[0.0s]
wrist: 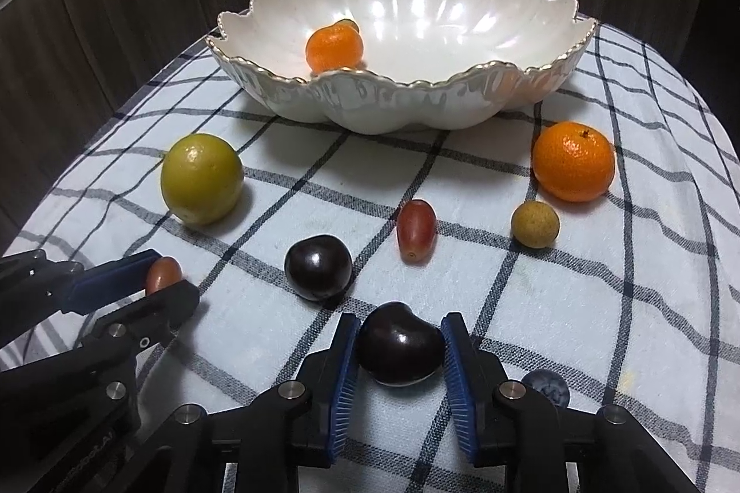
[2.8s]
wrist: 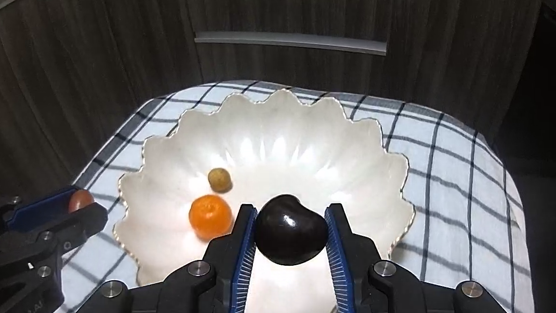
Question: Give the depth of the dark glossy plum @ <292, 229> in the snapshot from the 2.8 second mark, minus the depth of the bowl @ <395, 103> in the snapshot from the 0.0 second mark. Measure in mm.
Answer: -49 millimetres

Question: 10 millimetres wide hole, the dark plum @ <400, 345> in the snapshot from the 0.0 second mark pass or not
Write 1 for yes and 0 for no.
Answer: 0

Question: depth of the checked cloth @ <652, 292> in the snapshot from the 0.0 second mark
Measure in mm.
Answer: about 135 millimetres

